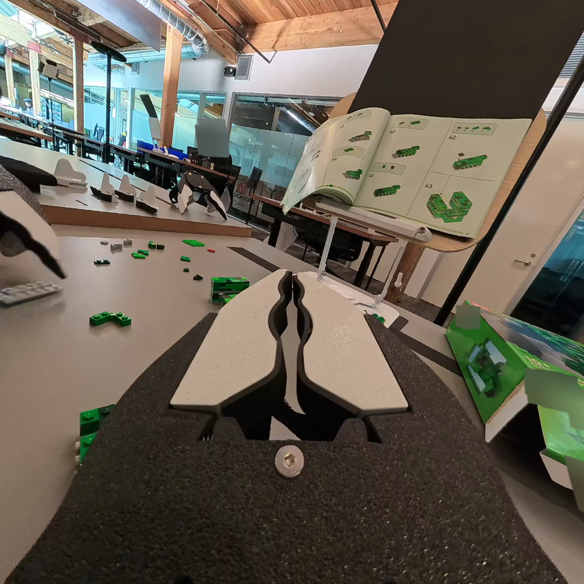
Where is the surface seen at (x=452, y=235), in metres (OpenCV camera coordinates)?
(0.240, -0.085, 0.368)

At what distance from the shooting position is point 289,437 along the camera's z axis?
0.179 m

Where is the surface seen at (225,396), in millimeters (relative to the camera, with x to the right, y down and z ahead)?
(-18, 28, 65)

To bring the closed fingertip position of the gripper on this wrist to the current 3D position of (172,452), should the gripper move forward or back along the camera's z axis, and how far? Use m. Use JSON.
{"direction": "back", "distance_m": 0.093}

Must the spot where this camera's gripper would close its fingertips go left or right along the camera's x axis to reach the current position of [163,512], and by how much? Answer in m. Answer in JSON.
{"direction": "left", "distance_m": 0.023}

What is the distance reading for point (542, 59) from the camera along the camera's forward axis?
1.115 ft

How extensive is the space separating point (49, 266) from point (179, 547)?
0.318 meters

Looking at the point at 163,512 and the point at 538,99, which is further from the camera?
the point at 538,99

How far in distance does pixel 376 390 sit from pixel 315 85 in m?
5.271

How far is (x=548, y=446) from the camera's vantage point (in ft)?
0.583

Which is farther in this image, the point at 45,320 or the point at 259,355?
the point at 45,320

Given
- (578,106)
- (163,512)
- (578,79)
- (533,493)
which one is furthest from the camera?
(578,106)

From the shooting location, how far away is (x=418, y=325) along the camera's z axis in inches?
18.90

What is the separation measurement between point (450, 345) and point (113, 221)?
67.8 centimetres

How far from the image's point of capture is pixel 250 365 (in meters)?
0.074

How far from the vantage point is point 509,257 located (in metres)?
2.953

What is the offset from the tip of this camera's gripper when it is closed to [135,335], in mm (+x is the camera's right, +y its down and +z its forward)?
(-147, 50, 87)

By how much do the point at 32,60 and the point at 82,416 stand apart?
319.16 inches

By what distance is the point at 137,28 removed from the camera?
3847mm

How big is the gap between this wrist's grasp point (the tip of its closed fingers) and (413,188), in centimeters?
34.9

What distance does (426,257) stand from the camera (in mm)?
3398

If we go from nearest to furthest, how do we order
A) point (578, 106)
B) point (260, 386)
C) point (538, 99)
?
point (260, 386), point (538, 99), point (578, 106)

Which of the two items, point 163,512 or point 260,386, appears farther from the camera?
point 260,386

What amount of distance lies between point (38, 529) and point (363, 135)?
0.523m

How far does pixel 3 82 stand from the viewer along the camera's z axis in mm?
4653

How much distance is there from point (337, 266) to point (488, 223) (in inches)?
145.88

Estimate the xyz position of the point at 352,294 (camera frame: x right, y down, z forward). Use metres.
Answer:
(0.126, 0.006, 0.504)
